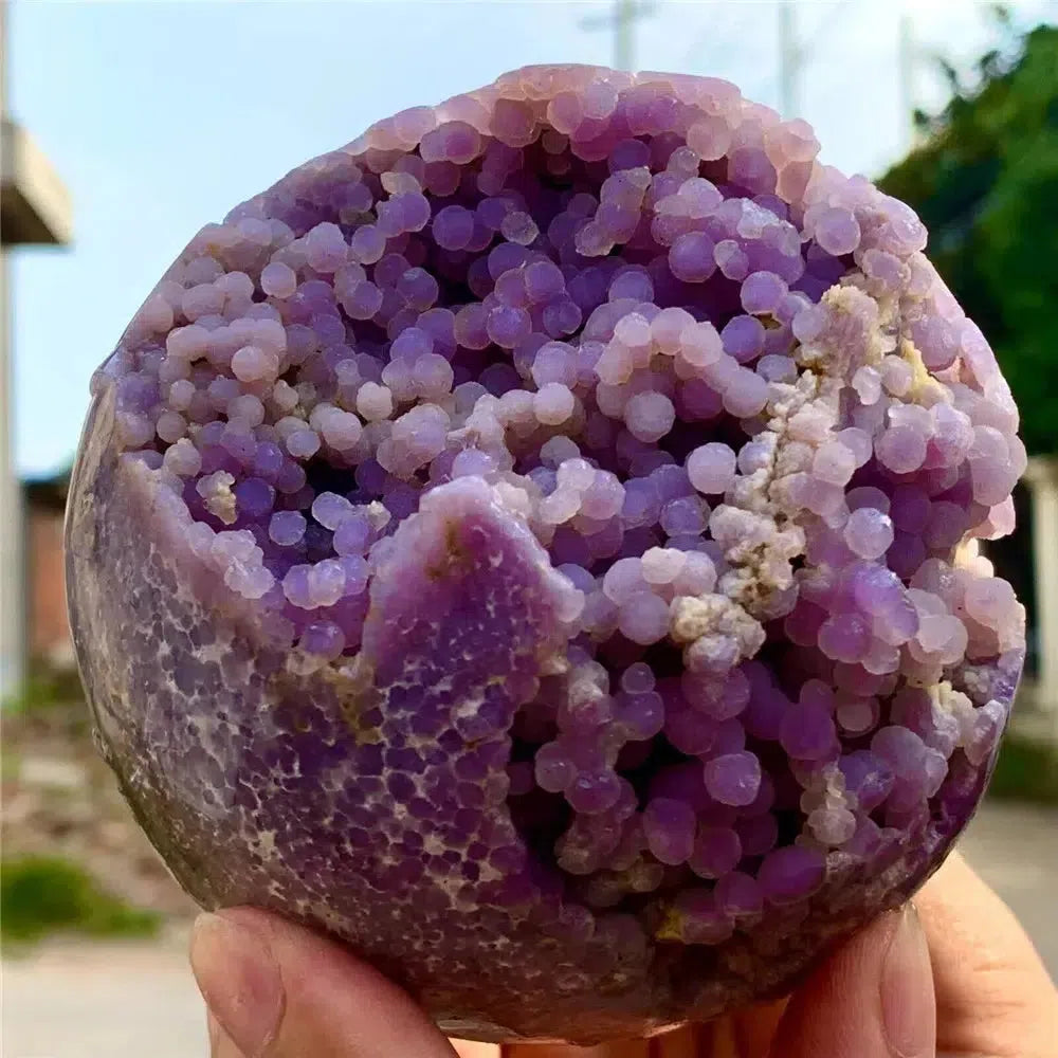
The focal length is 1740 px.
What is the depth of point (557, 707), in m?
0.158
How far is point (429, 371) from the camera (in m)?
0.169
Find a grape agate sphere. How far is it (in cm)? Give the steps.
Location: (557, 554)
Endpoints: (90, 695), (1016, 414)
Size in pixels = √((1016 − 90)² + (695 − 414)²) = 968 px
Physical size ≈ 9.3 cm
Depth = focal length × physical size / size in pixels = 1740 × 9.3 / 968 = 16.7 cm
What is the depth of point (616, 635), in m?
0.159
